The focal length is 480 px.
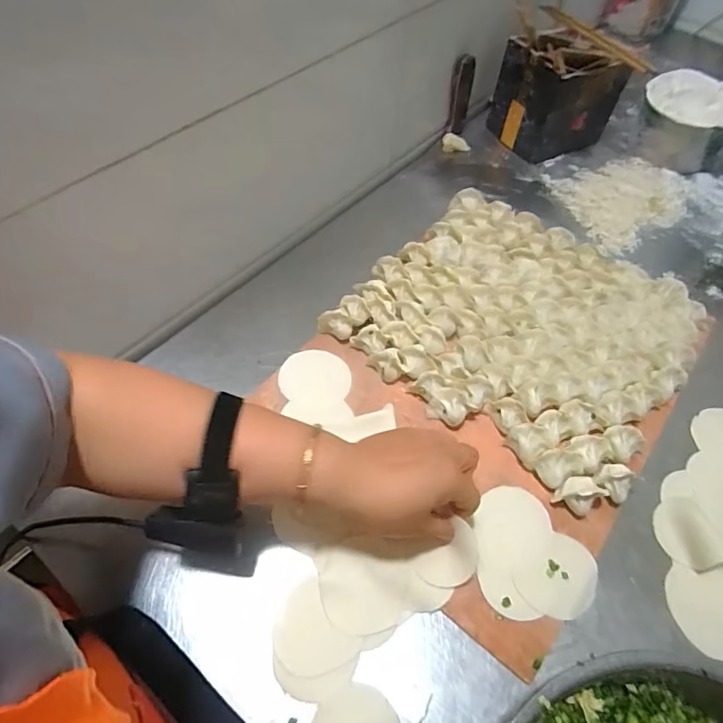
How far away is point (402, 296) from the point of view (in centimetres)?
55.8

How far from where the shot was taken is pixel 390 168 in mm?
735

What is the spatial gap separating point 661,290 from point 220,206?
20.51 inches

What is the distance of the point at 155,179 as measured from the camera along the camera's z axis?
437mm

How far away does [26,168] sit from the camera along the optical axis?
343 millimetres

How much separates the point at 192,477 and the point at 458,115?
0.704 meters

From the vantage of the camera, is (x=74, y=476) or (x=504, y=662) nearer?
(x=74, y=476)

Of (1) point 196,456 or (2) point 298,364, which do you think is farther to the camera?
(2) point 298,364

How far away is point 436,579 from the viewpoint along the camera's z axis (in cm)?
41.4

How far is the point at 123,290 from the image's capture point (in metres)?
0.473

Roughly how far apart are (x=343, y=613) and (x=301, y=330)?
0.988 feet

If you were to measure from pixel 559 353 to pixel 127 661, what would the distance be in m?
0.480

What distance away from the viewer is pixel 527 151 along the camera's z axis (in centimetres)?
76.6

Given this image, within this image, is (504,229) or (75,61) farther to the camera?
(504,229)

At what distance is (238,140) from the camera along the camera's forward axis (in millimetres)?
481

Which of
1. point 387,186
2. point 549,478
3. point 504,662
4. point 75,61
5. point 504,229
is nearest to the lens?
point 75,61

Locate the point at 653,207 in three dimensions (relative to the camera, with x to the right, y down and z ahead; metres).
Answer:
(0.420, -0.221, 0.689)

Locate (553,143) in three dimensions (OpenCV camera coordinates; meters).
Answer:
(0.301, -0.342, 0.753)

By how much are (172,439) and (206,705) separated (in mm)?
219

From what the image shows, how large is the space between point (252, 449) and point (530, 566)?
0.908ft

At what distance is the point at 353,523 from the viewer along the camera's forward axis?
428 mm

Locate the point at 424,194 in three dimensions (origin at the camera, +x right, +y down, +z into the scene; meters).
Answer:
(0.094, -0.252, 0.720)

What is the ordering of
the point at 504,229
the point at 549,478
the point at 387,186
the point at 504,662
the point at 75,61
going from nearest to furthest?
the point at 75,61, the point at 504,662, the point at 549,478, the point at 504,229, the point at 387,186
